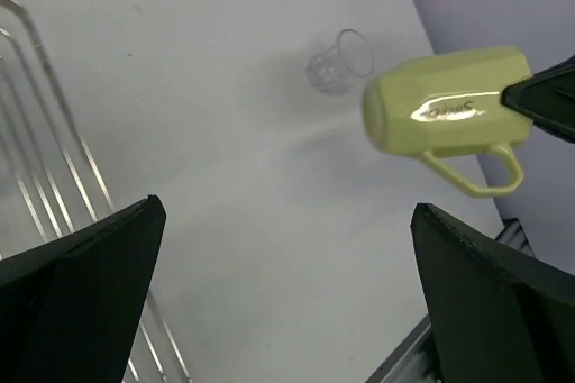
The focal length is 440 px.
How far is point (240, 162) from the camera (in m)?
0.478
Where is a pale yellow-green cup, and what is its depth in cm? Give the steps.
Pixel: (434, 109)
Edge pixels: (365, 124), (530, 121)
Apparent size = √((530 - 365)² + (124 - 121)²) = 165 px
Actual size ≈ 12.0 cm
Depth = focal length × actual size / apparent size = 440 × 12.0 / 165 = 32.0 cm
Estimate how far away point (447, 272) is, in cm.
11.5
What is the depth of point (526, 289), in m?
0.078
